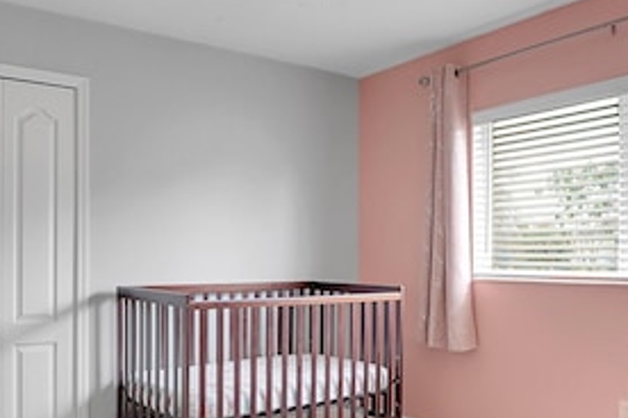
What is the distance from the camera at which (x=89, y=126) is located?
3160 millimetres

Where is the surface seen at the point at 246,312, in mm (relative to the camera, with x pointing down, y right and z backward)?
(508, -342, -2987)

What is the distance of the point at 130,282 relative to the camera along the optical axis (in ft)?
10.7

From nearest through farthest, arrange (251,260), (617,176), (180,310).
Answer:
1. (180,310)
2. (617,176)
3. (251,260)

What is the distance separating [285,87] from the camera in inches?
159

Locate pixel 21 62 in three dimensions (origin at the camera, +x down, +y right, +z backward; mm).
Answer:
(-725, -1459, -2973)

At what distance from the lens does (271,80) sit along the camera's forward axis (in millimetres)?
3977

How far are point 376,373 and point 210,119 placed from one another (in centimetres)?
172

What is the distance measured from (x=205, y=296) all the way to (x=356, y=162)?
5.05 feet

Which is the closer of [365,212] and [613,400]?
[613,400]

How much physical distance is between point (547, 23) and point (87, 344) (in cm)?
283

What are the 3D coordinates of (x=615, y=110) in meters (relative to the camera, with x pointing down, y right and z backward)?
(-0.44, 1.35, -3.16)

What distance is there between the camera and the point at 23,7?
3003mm

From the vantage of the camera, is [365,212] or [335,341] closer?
[335,341]

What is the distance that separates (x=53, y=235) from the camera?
9.85 ft

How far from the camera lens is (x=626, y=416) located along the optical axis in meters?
2.95

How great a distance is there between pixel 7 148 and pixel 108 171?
52 centimetres

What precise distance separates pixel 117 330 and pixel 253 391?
2.87 feet

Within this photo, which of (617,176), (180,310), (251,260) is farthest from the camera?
(251,260)

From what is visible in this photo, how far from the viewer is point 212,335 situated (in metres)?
4.04

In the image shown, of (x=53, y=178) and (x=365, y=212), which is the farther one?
(x=365, y=212)

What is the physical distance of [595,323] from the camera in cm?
311

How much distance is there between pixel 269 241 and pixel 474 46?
5.27 feet
